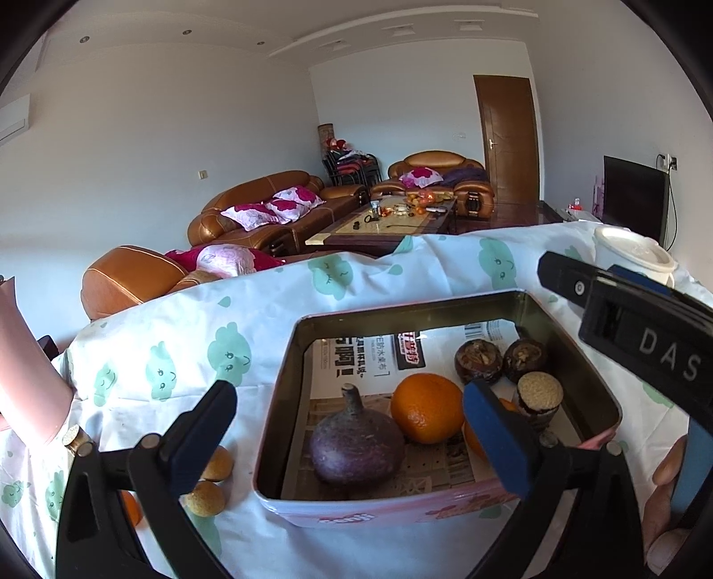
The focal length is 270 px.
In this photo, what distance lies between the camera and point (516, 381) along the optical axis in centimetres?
16.9

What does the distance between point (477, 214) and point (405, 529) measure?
334.7 cm

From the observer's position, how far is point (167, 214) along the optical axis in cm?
201.1

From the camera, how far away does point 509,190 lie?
340.9 centimetres

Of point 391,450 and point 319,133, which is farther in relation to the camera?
point 319,133

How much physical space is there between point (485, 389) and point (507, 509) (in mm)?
91

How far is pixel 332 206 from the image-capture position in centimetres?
283.1

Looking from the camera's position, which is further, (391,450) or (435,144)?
(435,144)

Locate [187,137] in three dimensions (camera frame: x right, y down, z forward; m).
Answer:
(-1.607, -1.670, 1.989)

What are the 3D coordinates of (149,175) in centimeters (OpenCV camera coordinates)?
(-177.5, -115.2, 174.0)

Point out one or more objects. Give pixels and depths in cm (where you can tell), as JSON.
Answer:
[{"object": "purple fruit", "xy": [356, 441], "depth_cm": 12.0}, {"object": "pink metal tin", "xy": [575, 339]}, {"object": "pink jug", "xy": [22, 370]}, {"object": "orange", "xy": [131, 507]}]

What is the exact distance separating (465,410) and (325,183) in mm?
4432

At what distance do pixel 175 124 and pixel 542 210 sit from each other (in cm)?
482.6

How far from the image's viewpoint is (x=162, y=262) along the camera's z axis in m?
0.977

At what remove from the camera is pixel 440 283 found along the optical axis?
0.806ft

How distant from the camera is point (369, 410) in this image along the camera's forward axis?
13.8 cm

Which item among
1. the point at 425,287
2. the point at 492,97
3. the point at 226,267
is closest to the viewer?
the point at 425,287

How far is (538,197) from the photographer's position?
326.2 centimetres
